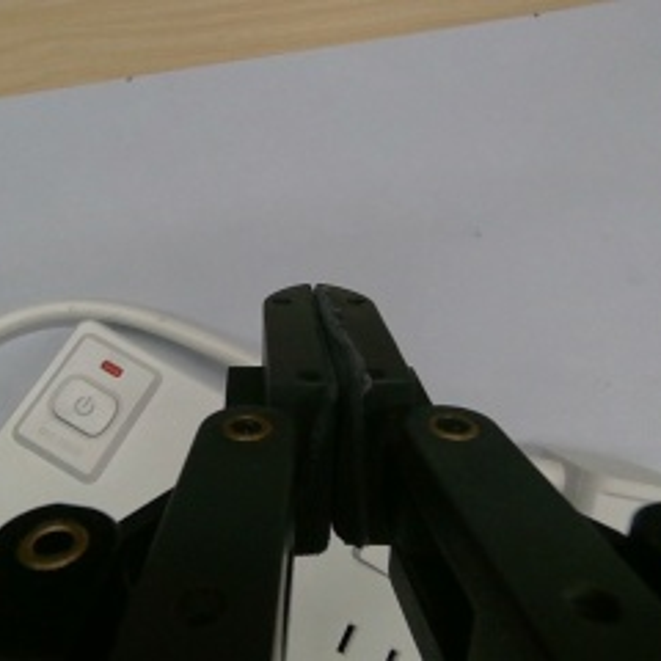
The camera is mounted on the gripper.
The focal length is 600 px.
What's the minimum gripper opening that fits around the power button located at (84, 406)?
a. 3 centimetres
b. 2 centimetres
b

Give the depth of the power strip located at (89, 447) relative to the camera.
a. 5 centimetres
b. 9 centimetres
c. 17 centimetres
c

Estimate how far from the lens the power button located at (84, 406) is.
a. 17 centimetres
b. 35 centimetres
a

